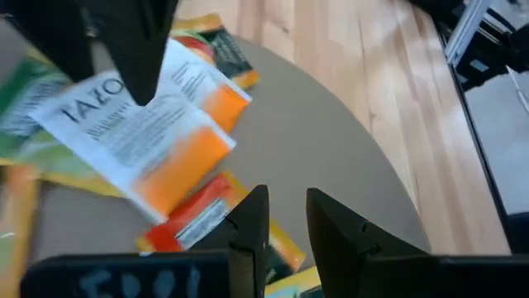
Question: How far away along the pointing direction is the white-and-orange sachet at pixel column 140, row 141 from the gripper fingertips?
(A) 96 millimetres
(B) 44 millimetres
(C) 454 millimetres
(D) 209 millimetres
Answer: (B)

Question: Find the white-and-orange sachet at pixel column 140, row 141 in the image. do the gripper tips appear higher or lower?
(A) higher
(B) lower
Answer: (B)

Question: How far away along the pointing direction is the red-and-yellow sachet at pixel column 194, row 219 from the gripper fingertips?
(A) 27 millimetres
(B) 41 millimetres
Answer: (A)

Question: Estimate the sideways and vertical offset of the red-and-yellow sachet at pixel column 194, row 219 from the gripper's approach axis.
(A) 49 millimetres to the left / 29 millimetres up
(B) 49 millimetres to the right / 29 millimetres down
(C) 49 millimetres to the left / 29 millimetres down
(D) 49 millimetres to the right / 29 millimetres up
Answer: (C)

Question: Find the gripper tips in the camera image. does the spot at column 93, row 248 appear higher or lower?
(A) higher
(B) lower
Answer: (B)

